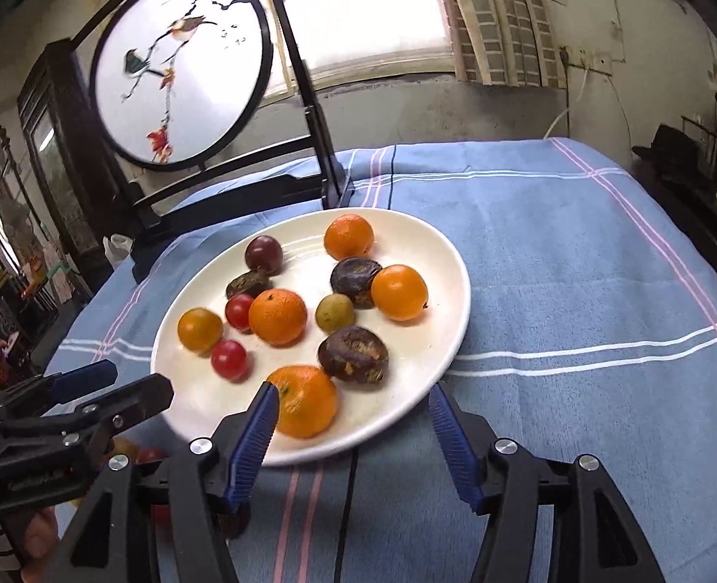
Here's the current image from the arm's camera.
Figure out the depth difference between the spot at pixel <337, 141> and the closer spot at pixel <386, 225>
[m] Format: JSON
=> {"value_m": 0.699}
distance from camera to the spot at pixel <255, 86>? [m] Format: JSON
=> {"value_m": 0.280}
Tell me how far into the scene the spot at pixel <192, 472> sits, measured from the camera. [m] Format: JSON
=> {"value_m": 0.059}
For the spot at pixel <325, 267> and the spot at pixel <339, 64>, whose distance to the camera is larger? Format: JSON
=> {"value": "spot at pixel <339, 64>"}
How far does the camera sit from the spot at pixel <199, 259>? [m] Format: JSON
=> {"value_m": 0.370}
